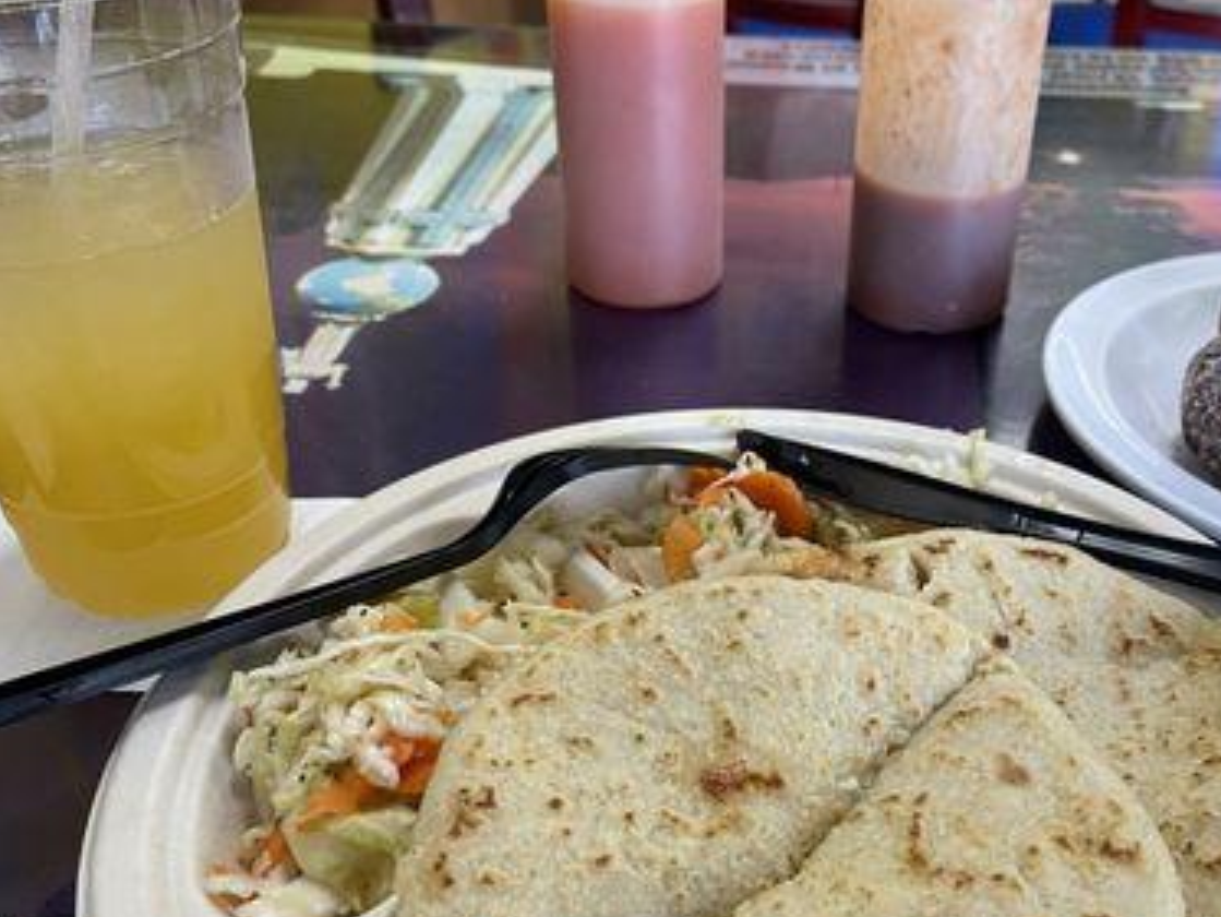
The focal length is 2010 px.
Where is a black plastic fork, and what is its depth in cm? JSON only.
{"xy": [299, 604], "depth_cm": 42.2}
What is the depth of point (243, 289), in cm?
45.4
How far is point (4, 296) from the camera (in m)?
0.421
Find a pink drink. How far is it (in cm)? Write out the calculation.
Location: (639, 149)
Edge pixels: (633, 11), (649, 306)
Apparent span = √((649 − 633)² + (306 − 11)²) = 295 px
Actual span ≈ 8.7 cm
Depth = focal length × actual span ÷ apparent span = 2010 × 8.7 ÷ 295 = 59.3 cm
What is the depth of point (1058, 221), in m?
0.691
